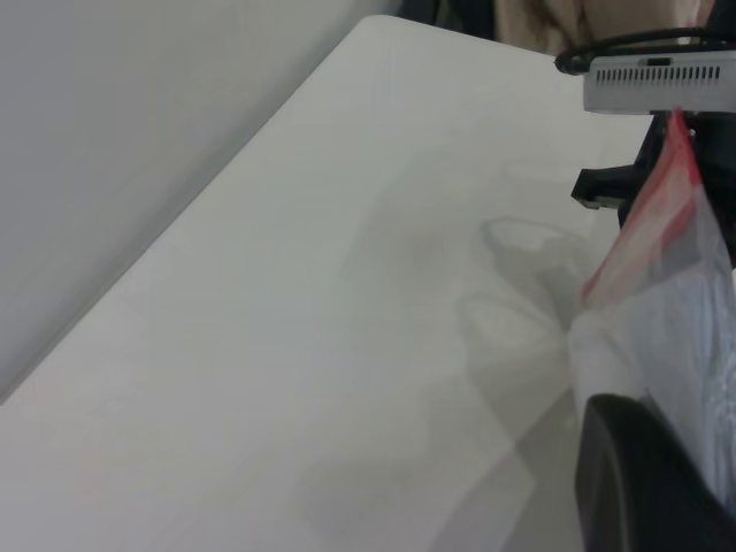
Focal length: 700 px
> please estimate depth for point (567, 382)
15.9 inches
> Is point (25, 124) less than 33 inches away from where the picture was taken?
yes
> Is point (183, 30) less than 45 inches away from where the picture was taken?
yes
> Distance of point (446, 62) from the lens?
28.1 inches
